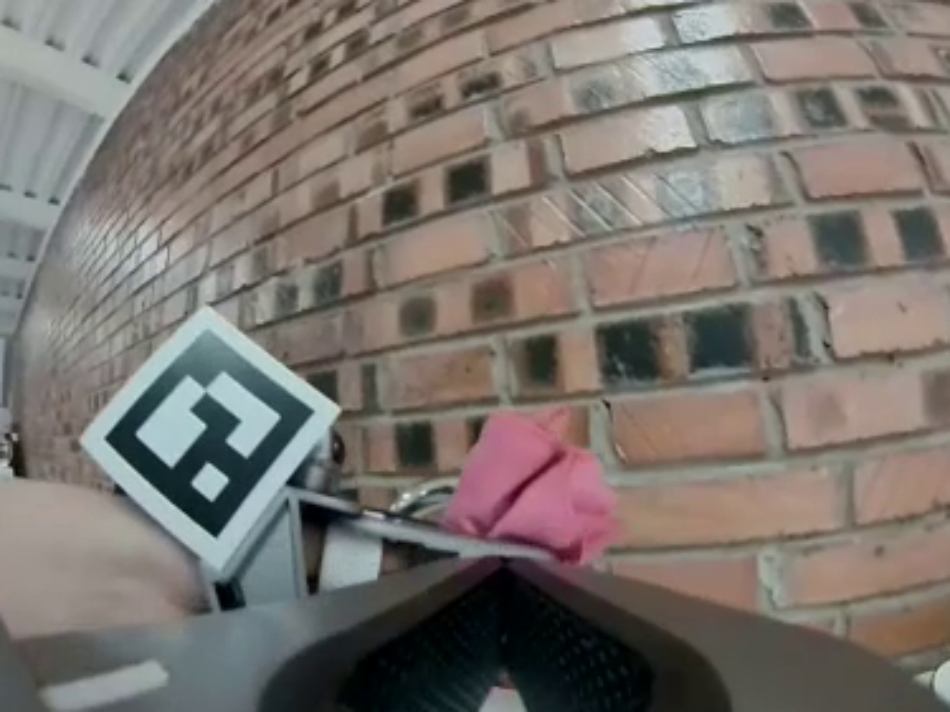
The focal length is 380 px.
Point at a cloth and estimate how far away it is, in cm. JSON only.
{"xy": [535, 482], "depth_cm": 17.4}
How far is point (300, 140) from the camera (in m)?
0.442
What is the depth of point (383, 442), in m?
0.356
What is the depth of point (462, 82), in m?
0.350
